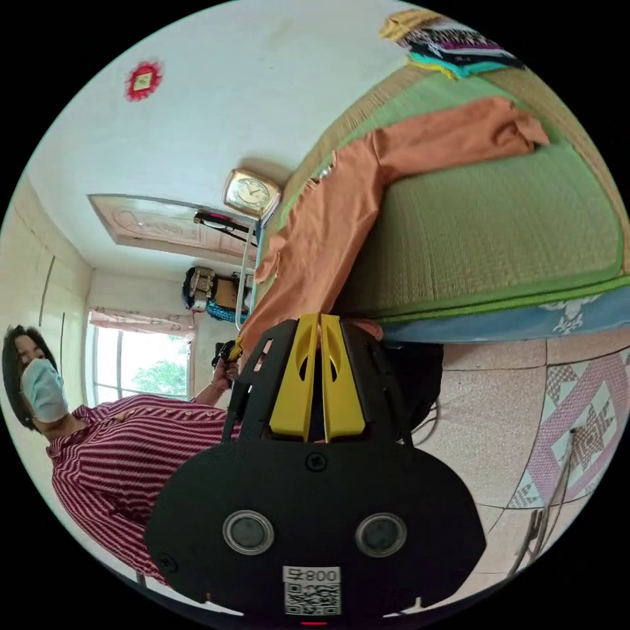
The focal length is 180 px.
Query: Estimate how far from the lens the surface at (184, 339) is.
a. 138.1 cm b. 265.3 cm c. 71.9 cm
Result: b
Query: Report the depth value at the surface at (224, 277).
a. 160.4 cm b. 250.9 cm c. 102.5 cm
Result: b
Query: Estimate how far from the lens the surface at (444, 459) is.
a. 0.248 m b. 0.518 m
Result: b
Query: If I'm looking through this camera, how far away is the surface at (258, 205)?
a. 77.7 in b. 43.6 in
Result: b
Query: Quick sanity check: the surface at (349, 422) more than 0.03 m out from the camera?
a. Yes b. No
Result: a
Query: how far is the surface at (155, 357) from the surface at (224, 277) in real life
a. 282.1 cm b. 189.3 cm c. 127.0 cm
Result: b
